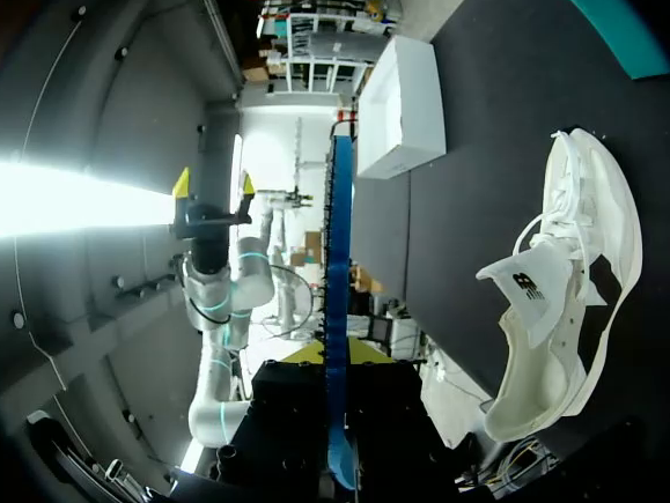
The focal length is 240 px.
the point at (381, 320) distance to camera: 1.97 meters
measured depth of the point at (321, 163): 3.98 meters
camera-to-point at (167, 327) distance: 3.07 meters
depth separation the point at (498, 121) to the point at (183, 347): 3.24 meters
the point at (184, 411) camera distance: 3.03 meters
